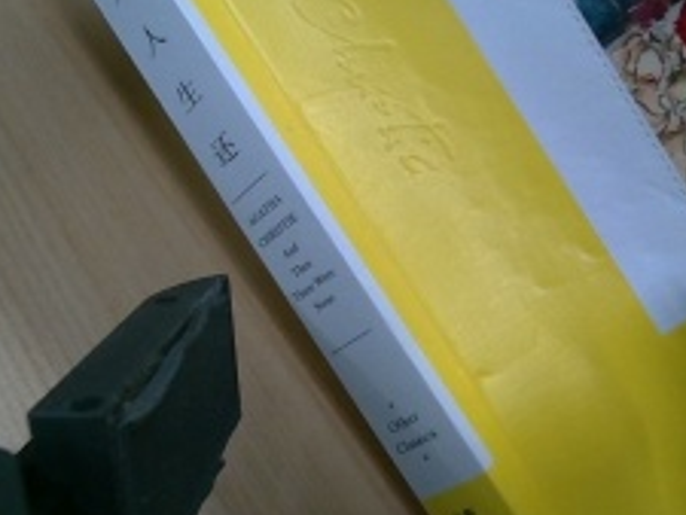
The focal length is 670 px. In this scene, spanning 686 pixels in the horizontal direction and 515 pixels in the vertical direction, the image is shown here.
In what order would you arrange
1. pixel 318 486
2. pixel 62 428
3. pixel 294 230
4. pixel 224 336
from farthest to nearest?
1. pixel 318 486
2. pixel 294 230
3. pixel 224 336
4. pixel 62 428

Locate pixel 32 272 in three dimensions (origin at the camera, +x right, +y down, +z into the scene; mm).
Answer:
(-69, 3, 156)

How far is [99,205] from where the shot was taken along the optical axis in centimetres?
17.0

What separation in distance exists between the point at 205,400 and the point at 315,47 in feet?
0.262

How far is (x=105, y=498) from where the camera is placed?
0.064 m

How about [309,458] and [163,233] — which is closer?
[309,458]

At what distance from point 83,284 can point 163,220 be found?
2.5cm

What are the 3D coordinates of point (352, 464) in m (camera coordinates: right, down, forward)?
(0.002, 0.044, 0.140)

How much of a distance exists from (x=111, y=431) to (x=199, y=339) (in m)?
0.022

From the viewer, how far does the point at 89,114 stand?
0.188m

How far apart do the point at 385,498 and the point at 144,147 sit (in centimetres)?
11.1

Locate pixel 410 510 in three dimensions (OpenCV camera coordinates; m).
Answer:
(0.014, 0.052, 0.136)

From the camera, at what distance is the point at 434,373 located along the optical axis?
0.105 metres

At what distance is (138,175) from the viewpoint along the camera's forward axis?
178 mm

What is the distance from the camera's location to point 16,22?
0.204 metres

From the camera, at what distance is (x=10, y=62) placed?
0.194 meters

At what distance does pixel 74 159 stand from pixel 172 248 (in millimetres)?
37

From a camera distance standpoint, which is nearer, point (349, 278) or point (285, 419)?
point (349, 278)

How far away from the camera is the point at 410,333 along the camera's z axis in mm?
107

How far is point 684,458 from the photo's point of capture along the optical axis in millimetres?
101

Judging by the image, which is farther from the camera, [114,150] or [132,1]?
[114,150]

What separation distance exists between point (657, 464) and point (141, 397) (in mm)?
87

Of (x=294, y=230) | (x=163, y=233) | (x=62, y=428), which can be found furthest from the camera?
(x=163, y=233)
